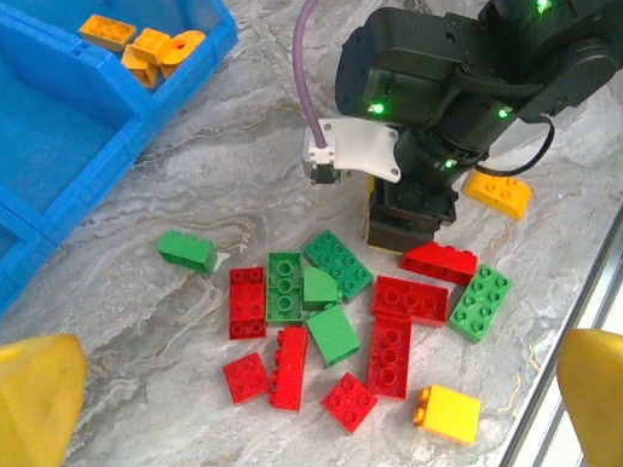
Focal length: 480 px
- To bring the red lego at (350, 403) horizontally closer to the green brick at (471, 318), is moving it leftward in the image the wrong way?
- yes
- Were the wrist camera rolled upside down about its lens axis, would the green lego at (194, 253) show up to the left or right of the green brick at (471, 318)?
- right
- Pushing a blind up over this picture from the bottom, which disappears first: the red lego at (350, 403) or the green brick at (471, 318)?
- the red lego
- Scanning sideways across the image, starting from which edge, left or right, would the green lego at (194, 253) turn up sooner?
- left
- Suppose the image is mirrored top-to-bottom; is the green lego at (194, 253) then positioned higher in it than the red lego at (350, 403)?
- no
